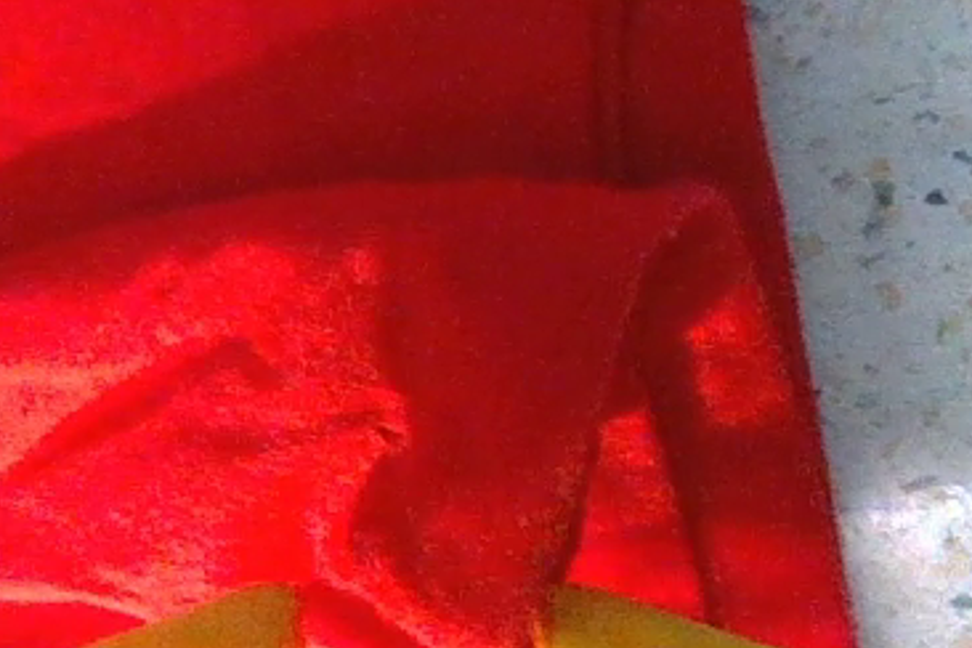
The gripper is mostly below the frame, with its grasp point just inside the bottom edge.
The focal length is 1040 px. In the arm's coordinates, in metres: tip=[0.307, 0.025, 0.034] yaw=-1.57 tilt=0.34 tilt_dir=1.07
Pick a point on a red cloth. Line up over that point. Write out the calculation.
Red cloth: pixel (134, 49)
Where the gripper would land: (426, 615)
Gap right in the image ≈ -0.034 m
Gap up in the image ≈ 0.050 m
Image right, in the arm's axes = (cos(yaw), sin(yaw)) = (cos(-1.57), sin(-1.57)) = (0.001, -1.000)
Image up, in the arm's axes = (-sin(yaw), cos(yaw)) = (1.000, 0.001)
Move = gap right × image right + gap up × image up = -0.034 × (0.001, -1.000) + 0.050 × (1.000, 0.001) = (0.050, 0.034) m
New position = tip + move = (0.307, 0.025) + (0.050, 0.034) = (0.357, 0.059) m
Distance to move = √(0.050² + 0.034²) = 0.060 m
Already lined up (within 0.02 m)? 0.060 ≥ 0.02, so no
